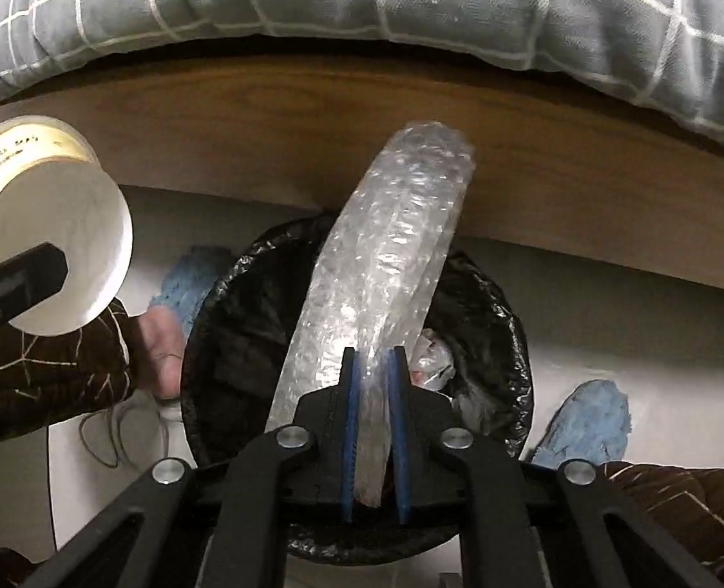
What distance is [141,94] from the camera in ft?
0.660

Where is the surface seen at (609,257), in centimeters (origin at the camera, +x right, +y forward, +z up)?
(20.1, 27.8, 2.7)

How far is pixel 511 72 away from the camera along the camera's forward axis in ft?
0.473

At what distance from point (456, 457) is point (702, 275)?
0.343m

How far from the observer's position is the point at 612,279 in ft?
1.697

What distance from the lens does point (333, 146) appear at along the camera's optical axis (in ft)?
0.750

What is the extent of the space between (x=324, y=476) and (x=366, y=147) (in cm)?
19.5

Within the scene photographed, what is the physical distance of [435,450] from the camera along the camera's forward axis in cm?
7.3

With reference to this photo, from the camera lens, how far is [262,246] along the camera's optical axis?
1.055 ft

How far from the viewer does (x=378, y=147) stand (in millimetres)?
218

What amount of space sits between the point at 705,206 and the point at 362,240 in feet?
0.707

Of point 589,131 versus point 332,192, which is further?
point 332,192

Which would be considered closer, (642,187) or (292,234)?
(642,187)

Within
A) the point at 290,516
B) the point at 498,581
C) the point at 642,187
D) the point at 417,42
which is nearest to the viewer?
the point at 498,581

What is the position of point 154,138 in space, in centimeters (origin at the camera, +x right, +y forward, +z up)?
(-16.0, 25.6, 11.5)

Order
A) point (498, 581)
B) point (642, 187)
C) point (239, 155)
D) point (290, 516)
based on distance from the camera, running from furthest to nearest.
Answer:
point (239, 155), point (642, 187), point (290, 516), point (498, 581)

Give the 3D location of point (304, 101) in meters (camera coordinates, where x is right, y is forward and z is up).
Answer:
(-0.031, 0.188, 0.100)

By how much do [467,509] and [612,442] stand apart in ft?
1.692

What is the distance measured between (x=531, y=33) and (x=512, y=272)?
1.576ft

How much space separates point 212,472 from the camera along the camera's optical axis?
0.070 m

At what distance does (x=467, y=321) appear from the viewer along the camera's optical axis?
0.336 meters

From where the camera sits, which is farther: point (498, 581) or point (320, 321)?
point (320, 321)

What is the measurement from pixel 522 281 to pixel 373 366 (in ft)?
1.543
